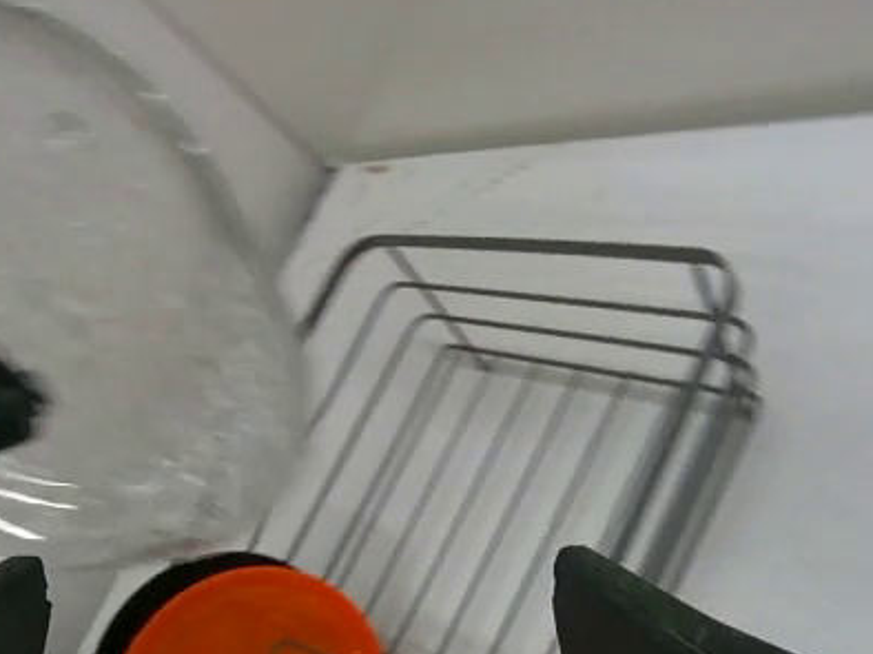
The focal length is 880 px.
Query: With the rack seen at (535,395) held fixed, is a leftward move what the gripper needs to line up with it?
[1] Yes [2] No
Result: 2
Query: Would the fingertips stop short of being level with the rack seen at (535,395) if the gripper moved 5.5 in the way it points?
[1] Yes [2] No
Result: 1
